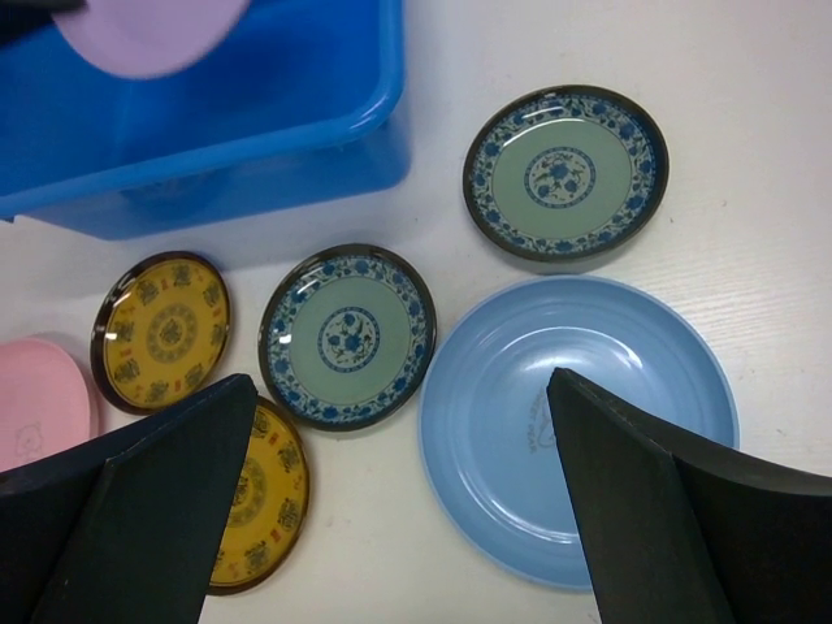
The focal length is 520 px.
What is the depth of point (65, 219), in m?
0.437
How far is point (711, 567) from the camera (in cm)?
6.7
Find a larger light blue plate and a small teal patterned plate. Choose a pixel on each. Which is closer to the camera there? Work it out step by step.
Larger light blue plate: at (489, 454), depth ≈ 37.2 cm
Small teal patterned plate: at (347, 328), depth ≈ 43.0 cm
Compare the depths: 37.2 < 43.0
Closer to the camera: larger light blue plate
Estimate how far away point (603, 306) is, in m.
0.372
